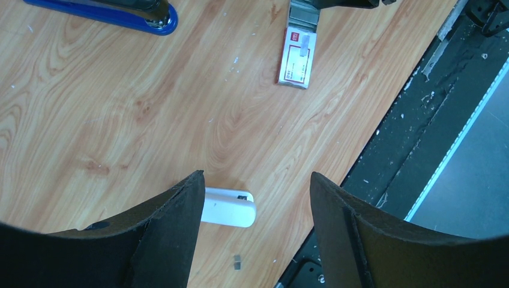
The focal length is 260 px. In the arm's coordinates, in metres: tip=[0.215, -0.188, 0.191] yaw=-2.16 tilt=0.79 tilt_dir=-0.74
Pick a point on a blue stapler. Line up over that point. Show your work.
Blue stapler: at (143, 15)
Going straight down, the gripper lands at: (235, 144)
Error right in the picture ≈ -0.093 m
Error up in the picture ≈ 0.132 m
Picture right, in the arm's axes = (cos(yaw), sin(yaw)) = (cos(-2.16), sin(-2.16)) = (-0.556, -0.831)
Picture up, in the arm's axes = (-sin(yaw), cos(yaw)) = (0.831, -0.556)
Move = error right × picture right + error up × picture up = -0.093 × (-0.556, -0.831) + 0.132 × (0.831, -0.556) = (0.161, 0.004) m
Target = tip + move = (0.215, -0.188) + (0.161, 0.004) = (0.376, -0.184) m
Distance to move = √(0.161² + 0.004²) = 0.161 m
Lined up to begin with (within 0.02 m)? 0.161 ≥ 0.02, so no
